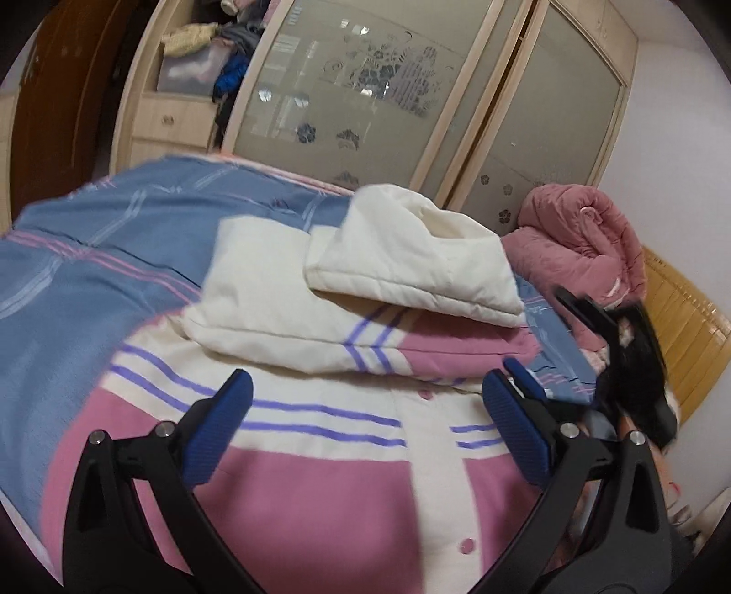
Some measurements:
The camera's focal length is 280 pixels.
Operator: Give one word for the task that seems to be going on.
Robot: Folding
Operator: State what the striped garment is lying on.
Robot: The striped garment is lying on a bed with a blue cover.
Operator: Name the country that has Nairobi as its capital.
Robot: Nairobi is the capital of Kenya.
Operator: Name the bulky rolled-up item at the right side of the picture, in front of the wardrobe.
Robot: A pink quilt
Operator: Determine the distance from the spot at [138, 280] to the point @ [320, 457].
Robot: I get 0.250 metres.
